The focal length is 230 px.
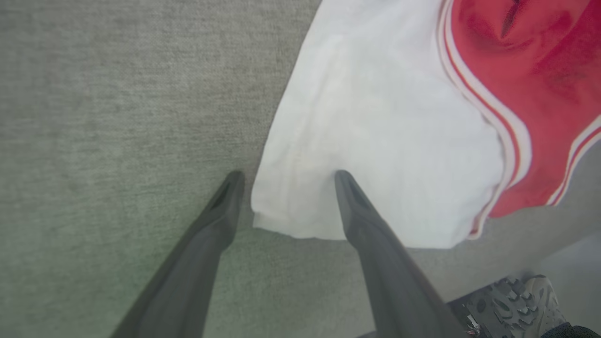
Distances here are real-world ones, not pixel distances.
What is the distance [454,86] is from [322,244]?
0.113 m

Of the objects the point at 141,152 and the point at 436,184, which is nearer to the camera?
the point at 141,152

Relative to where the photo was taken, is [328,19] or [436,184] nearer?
[328,19]

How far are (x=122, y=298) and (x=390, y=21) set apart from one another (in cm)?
17.5

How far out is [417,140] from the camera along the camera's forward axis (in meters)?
0.125

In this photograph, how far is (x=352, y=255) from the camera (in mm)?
125

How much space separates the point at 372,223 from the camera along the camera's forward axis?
7.6cm

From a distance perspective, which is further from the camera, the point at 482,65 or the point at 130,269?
the point at 482,65

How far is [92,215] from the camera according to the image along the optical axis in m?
0.089

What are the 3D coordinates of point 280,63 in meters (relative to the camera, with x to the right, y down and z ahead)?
(-0.009, -0.048, 0.103)

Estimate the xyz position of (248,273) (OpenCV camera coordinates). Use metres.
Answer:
(-0.025, 0.050, 0.110)

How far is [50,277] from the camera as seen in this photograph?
0.087 m

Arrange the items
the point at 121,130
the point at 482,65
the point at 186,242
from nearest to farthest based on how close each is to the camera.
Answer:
1. the point at 186,242
2. the point at 121,130
3. the point at 482,65

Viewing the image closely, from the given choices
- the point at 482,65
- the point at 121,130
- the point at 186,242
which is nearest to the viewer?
the point at 186,242

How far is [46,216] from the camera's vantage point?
0.085m

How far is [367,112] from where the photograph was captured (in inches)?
4.51

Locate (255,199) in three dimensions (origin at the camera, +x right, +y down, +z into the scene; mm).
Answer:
(-21, 14, 106)

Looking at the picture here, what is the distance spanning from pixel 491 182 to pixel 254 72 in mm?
148

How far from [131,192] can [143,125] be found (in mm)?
28

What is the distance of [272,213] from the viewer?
108 mm

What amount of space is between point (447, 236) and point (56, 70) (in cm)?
20.5

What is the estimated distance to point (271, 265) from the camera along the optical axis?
4.45 inches

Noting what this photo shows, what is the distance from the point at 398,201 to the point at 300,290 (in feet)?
0.228
